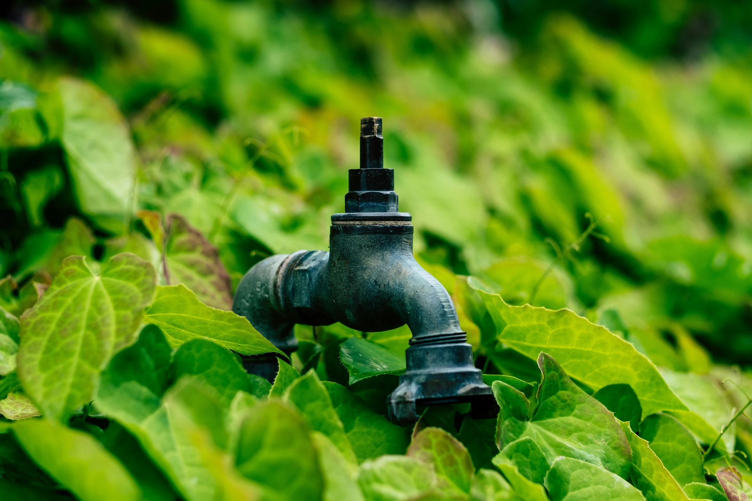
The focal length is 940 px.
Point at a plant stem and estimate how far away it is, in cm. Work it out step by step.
Location: (562, 254)
Edge pixels: (527, 302), (594, 219)
Apparent size = sqrt((594 - 527)^2 + (302 - 219)^2) = 107 px
Real size ≈ 4.6 cm
Distance from the camera = focal length * real size / apparent size = 940 * 4.6 / 107 = 40.4 cm
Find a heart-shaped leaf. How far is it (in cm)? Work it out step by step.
Location: (81, 329)
Edge pixels: (33, 400), (132, 254)
Apparent size = sqrt((132 - 33)^2 + (400 - 254)^2) = 176 px
Real size ≈ 5.6 cm
Distance from the camera = focal length * real size / apparent size = 940 * 5.6 / 176 = 29.9 cm
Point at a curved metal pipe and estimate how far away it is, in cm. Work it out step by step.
Location: (368, 293)
Edge pixels: (321, 251), (486, 413)
Apparent size = sqrt((486 - 321)^2 + (413 - 251)^2) = 231 px
Real size ≈ 8.2 cm
Distance from the camera = focal length * real size / apparent size = 940 * 8.2 / 231 = 33.4 cm
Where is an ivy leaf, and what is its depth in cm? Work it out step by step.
Location: (582, 351)
Edge pixels: (478, 292), (686, 406)
Apparent size = sqrt((686 - 478)^2 + (406 - 292)^2) = 237 px
Real size ≈ 9.0 cm
Distance from the camera = focal length * real size / apparent size = 940 * 9.0 / 237 = 35.7 cm
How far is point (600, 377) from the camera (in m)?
0.358
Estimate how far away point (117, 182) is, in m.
0.462
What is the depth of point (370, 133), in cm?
34.1
